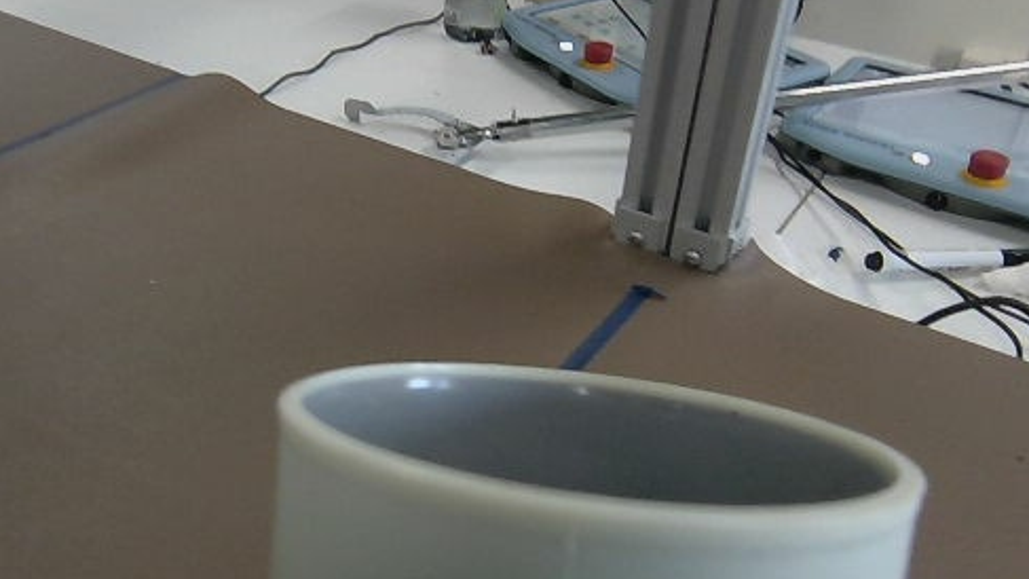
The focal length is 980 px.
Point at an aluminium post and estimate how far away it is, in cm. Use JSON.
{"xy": [713, 20], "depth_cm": 45.5}
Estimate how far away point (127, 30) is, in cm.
109.6
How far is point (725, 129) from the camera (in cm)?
47.8
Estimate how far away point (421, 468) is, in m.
0.111
